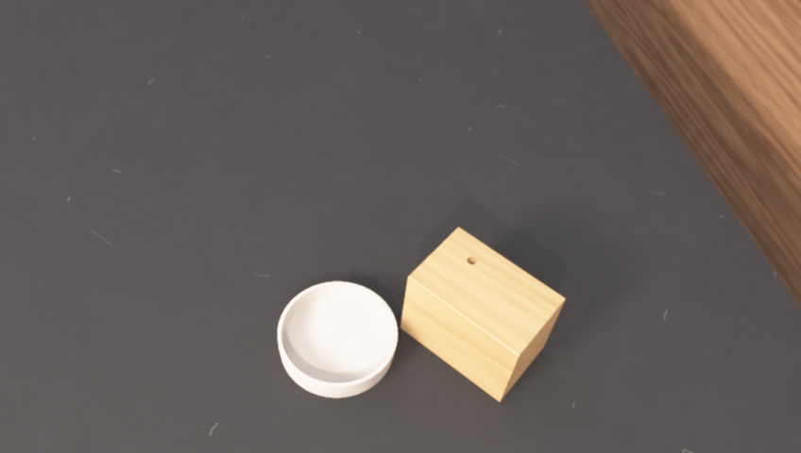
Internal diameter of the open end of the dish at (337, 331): 88 millimetres
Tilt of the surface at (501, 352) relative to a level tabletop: 90°
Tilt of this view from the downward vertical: 38°
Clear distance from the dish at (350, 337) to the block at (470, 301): 7 millimetres
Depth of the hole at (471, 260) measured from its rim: 6 millimetres
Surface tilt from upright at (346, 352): 90°
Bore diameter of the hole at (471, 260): 7 millimetres
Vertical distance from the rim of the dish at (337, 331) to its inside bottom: 17 millimetres
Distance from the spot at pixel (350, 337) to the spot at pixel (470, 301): 112 millimetres
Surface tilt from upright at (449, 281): 90°
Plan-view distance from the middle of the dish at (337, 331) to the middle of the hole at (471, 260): 105 millimetres
